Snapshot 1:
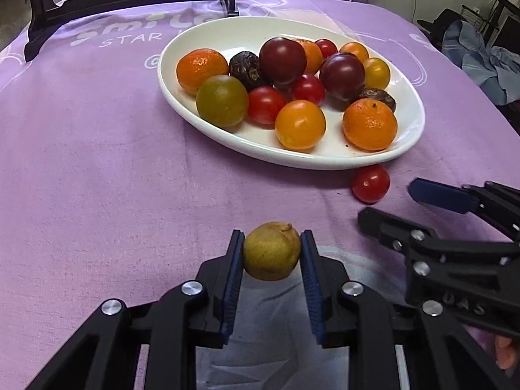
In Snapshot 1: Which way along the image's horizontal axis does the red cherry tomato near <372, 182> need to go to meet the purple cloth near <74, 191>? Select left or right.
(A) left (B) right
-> A
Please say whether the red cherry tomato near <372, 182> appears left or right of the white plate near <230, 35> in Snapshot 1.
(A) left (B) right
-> B
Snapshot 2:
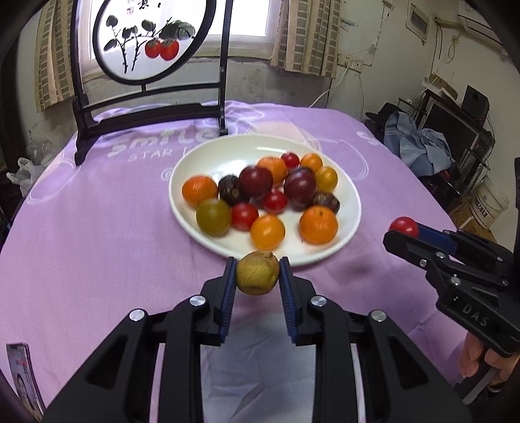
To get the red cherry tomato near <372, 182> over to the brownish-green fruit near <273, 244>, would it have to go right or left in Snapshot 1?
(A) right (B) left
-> B
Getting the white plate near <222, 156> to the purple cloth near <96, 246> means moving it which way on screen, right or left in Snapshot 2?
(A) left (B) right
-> A
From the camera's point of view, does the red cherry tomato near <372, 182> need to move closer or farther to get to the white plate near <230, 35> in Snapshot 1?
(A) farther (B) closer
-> A
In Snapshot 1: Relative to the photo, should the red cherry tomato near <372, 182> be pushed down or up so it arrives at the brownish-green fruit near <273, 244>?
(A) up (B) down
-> B
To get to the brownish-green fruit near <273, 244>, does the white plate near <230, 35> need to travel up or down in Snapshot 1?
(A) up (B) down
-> B
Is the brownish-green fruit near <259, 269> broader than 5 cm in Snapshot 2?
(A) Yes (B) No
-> B
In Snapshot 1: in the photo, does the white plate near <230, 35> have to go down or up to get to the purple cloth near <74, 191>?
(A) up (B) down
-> B
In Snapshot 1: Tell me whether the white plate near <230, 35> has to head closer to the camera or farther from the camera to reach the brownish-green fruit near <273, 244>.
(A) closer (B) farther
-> A
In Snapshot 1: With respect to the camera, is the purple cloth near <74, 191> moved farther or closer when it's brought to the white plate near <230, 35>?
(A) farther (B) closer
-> A
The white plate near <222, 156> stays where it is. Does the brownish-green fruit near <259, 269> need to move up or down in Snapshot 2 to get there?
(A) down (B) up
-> B
